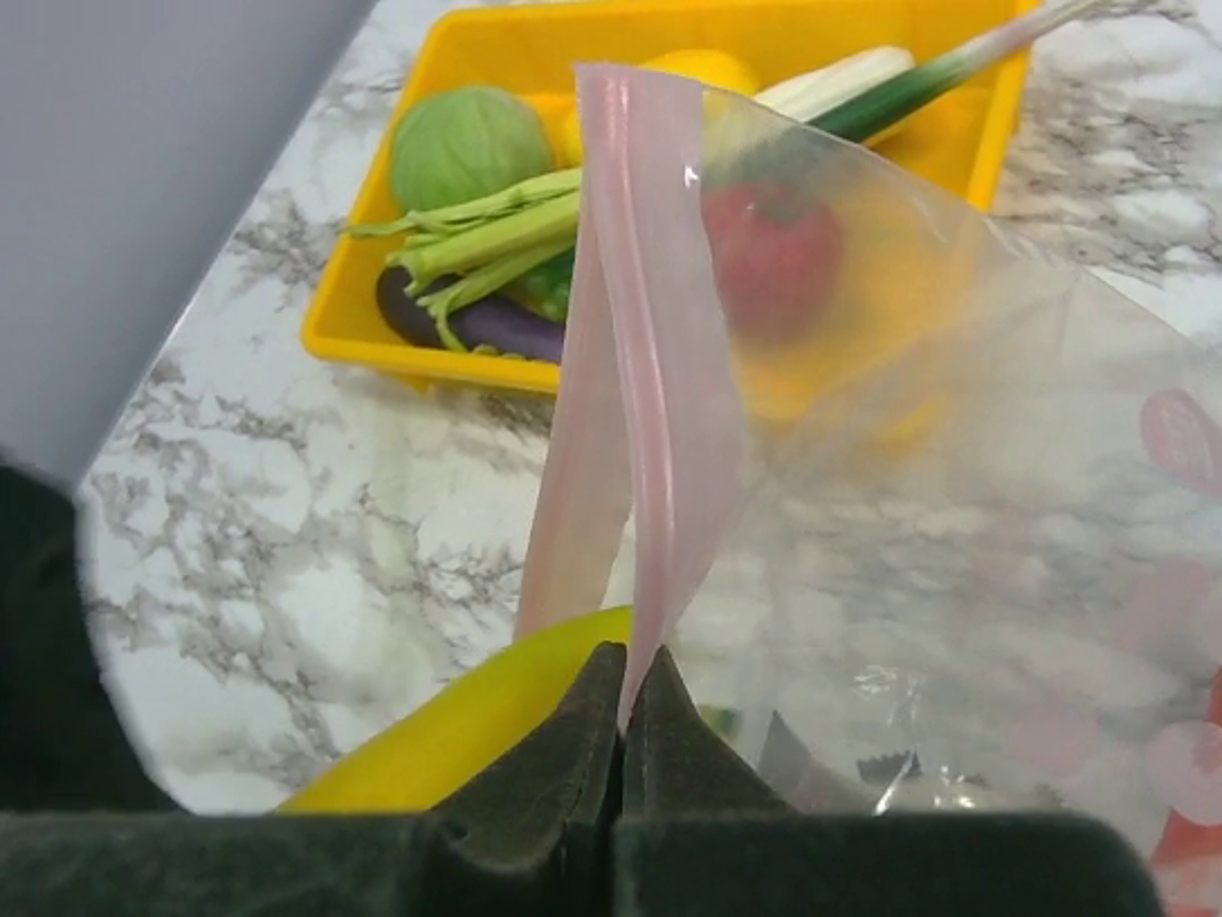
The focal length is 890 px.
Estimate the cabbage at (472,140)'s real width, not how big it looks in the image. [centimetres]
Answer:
6 cm, roughly.
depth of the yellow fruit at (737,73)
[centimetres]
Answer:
Maybe 49 cm.
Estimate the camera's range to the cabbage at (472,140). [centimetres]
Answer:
Around 49 cm.
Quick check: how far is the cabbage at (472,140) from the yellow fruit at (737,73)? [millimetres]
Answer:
Close to 152 mm.
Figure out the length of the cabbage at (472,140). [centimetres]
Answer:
It's about 9 cm long.
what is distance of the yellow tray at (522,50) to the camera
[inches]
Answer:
It's about 22 in away.
